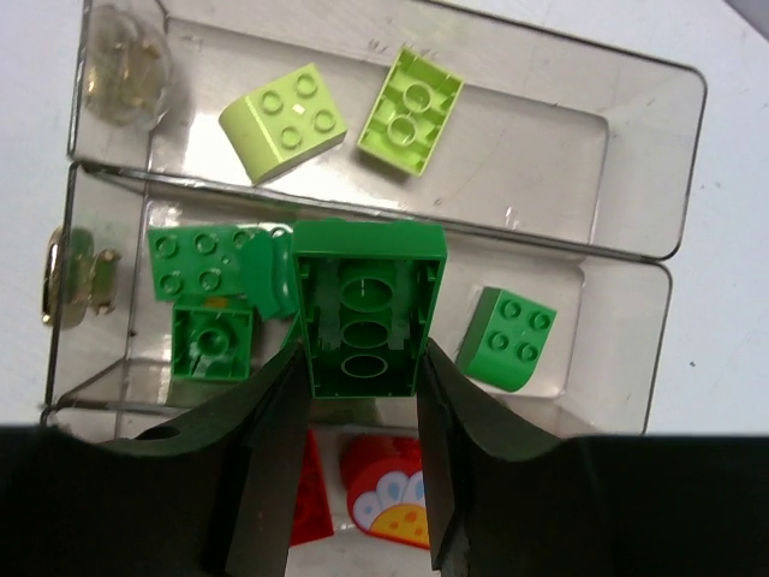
Question: Set the gripper width for the small dark green lego at (508, 329): how wide is it? Reply in plain English.
Answer: Just about 3.6 cm.

Question: Camera-to-container at (567, 144) range? Reply in plain English.
Answer: The camera is 24.3 cm from the container at (567, 144).

